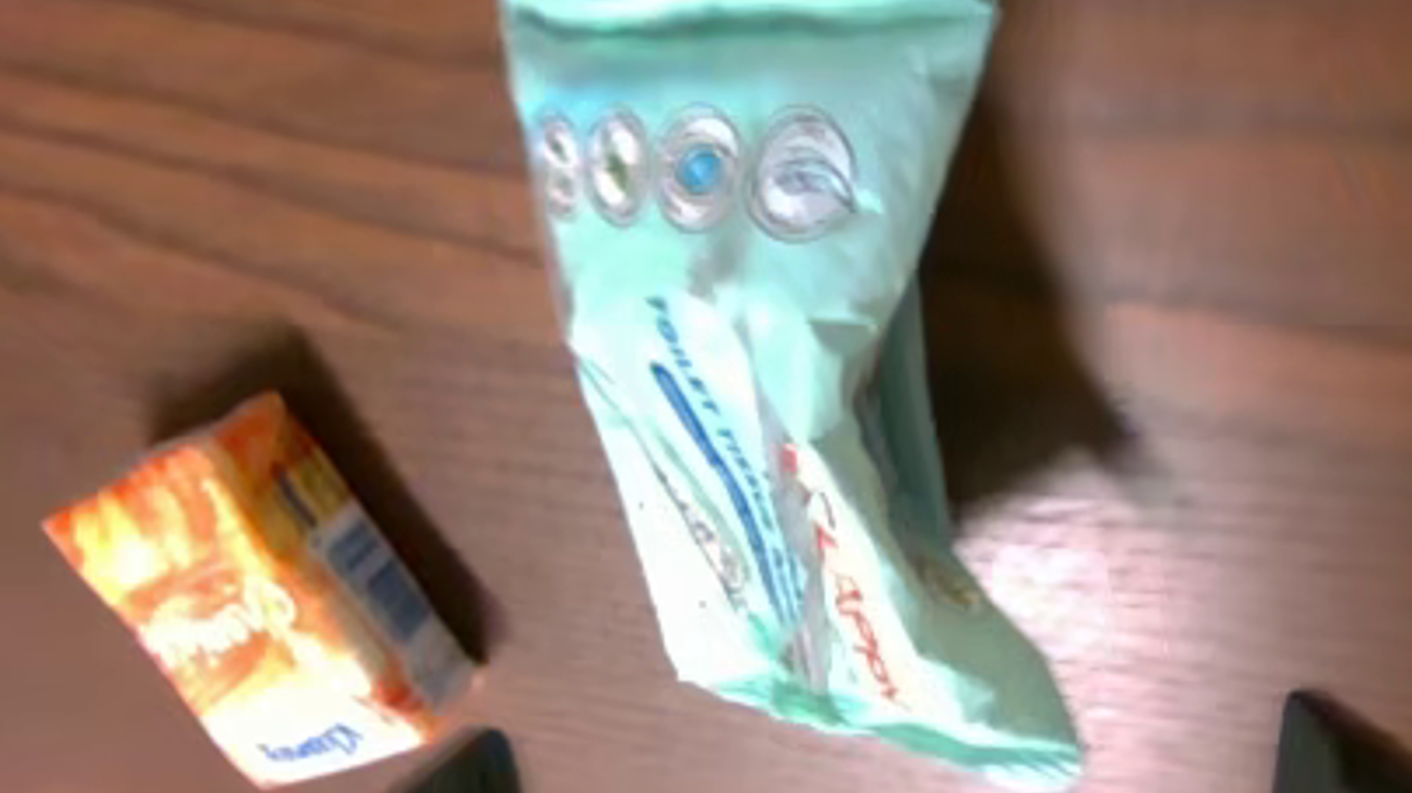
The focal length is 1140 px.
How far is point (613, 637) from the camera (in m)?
0.233
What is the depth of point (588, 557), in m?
0.225
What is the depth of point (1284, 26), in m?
0.149
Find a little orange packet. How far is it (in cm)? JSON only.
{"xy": [225, 546], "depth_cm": 21.2}
